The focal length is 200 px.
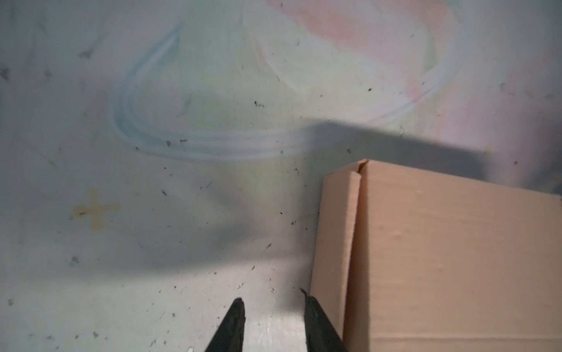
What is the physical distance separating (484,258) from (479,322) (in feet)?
0.11

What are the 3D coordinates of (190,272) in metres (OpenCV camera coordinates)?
(-0.054, 0.049, 0.129)

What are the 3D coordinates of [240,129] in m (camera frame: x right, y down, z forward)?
(-0.022, -0.040, 0.135)

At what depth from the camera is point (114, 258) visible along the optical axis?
0.12 meters

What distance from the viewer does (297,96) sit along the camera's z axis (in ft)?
0.47

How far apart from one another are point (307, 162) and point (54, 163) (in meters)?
0.16

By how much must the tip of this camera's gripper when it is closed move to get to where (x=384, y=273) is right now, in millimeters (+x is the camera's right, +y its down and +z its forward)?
(54, -15, 1)

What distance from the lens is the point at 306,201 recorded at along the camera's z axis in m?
0.14

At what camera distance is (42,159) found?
0.380 ft

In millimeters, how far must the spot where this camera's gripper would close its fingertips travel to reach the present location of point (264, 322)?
54

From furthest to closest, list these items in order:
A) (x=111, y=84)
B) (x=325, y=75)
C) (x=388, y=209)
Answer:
(x=325, y=75) → (x=111, y=84) → (x=388, y=209)

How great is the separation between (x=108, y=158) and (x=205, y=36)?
9.6 centimetres

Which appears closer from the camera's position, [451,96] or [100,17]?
[100,17]

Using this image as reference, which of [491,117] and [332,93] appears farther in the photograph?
[491,117]

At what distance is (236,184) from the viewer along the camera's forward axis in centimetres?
13.4

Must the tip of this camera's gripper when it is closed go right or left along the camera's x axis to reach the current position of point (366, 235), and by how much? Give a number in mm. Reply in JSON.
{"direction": "right", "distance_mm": 46}

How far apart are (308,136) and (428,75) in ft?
0.37

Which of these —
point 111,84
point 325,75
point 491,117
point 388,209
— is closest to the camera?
point 388,209

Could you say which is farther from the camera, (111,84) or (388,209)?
(111,84)

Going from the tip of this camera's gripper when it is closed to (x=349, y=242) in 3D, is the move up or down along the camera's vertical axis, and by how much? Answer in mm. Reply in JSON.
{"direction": "up", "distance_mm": 27}

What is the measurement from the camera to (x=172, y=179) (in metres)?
0.13

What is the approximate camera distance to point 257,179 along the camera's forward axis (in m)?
0.14

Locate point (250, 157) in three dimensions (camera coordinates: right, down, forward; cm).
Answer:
(-1.6, -2.2, 13.6)

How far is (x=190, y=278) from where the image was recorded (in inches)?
5.09

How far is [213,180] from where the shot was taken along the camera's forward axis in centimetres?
13.2

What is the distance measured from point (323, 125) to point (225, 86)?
0.240 feet

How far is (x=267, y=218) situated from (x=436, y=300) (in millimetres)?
101
